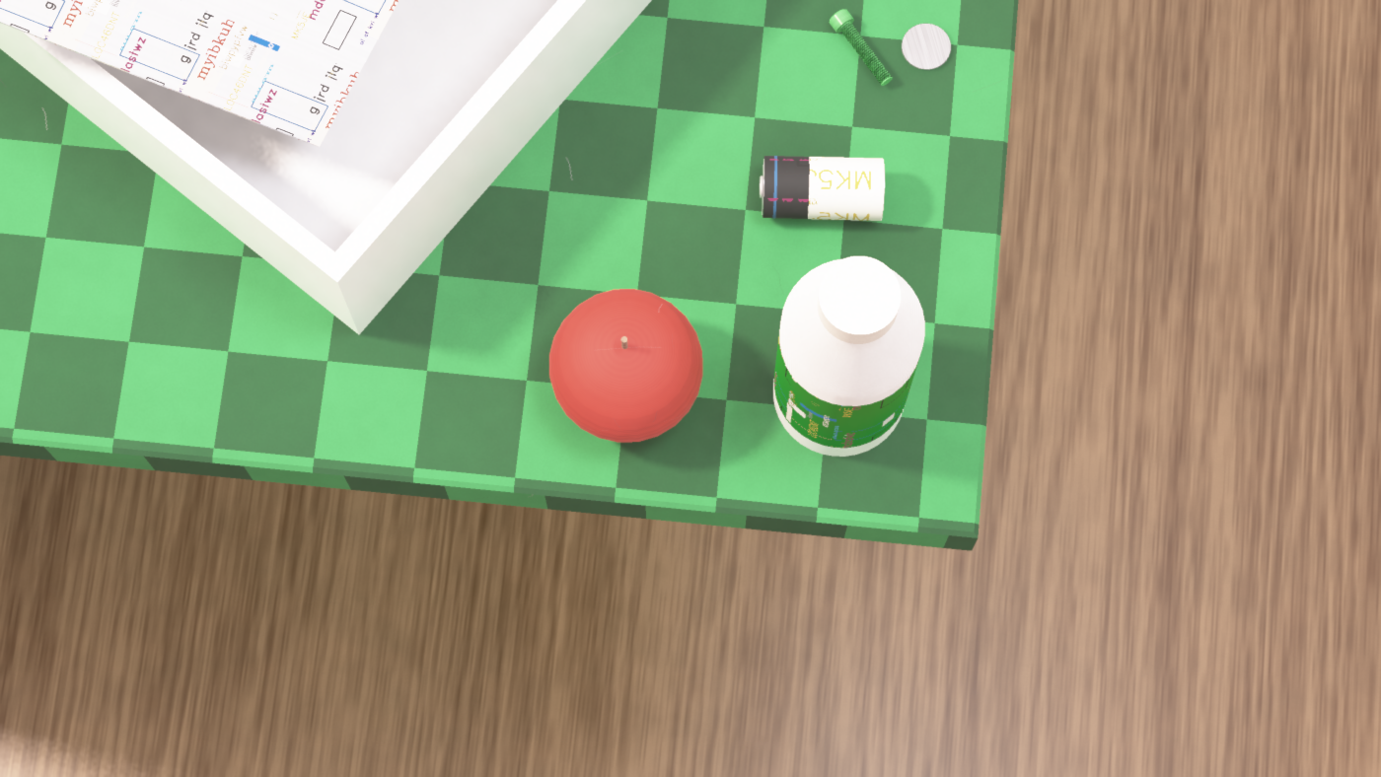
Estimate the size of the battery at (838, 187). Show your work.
True size ≈ 5.1 cm
Edge pixels: (759, 186), (884, 189)
Size in pixels = √((884 - 759)² + (189 - 186)²) = 125 px
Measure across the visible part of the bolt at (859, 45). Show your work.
True size ≈ 3.7 cm
Edge pixels: (835, 13), (887, 82)
Size in pixels = √((887 - 835)² + (82 - 13)²) = 86 px
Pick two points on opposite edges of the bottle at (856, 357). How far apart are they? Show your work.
True size ≈ 5.3 cm
Edge pixels: (778, 343), (915, 368)
Size in pixels = √((915 - 778)² + (368 - 343)²) = 139 px
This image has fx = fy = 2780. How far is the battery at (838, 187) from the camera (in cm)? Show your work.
Depth = focal length · true size / size in pixels = 2780 · 5.1 / 125 = 113.4 cm
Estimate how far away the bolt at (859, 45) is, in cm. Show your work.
Depth = focal length · true size / size in pixels = 2780 · 3.7 / 86 = 119.6 cm
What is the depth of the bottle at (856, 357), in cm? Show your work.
Depth = focal length · true size / size in pixels = 2780 · 5.3 / 139 = 106.0 cm
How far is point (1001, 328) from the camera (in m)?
1.970
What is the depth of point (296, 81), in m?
1.110
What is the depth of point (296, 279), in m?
1.153
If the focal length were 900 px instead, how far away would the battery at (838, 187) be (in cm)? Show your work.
Depth = focal length · true size / size in pixels = 900 · 5.1 / 125 = 36.7 cm
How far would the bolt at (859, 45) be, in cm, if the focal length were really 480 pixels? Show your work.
Depth = focal length · true size / size in pixels = 480 · 3.7 / 86 = 20.7 cm
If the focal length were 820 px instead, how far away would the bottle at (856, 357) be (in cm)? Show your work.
Depth = focal length · true size / size in pixels = 820 · 5.3 / 139 = 31.3 cm
